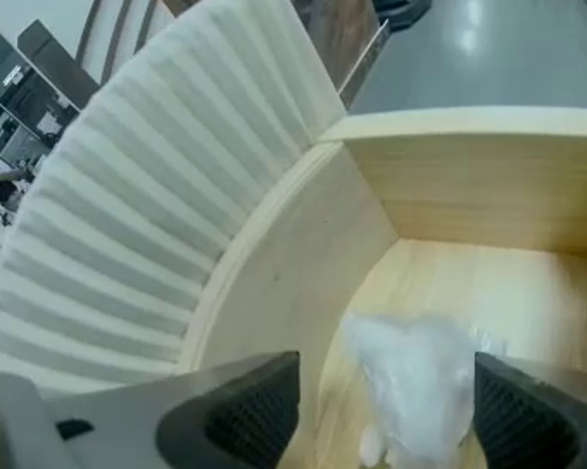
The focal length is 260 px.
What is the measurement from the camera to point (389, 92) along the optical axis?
106.0cm

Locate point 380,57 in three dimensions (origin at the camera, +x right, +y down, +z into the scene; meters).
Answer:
(0.425, -1.005, 1.242)

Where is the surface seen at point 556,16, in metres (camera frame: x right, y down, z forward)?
(1.368, -1.324, 0.707)

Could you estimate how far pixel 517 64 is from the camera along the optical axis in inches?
28.86

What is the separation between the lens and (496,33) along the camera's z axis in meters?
0.881

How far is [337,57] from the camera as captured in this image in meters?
1.042

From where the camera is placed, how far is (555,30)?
68.2 centimetres

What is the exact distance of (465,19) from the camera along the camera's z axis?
1062 millimetres

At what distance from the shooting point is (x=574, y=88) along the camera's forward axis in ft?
1.764

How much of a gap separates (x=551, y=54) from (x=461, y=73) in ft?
1.552

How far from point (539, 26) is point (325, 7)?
117.0cm

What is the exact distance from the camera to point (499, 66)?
781mm

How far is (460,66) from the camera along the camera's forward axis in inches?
35.59

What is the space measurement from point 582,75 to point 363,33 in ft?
3.572

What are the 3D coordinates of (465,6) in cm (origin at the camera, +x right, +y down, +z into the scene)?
(100.2, -157.5, 113.7)
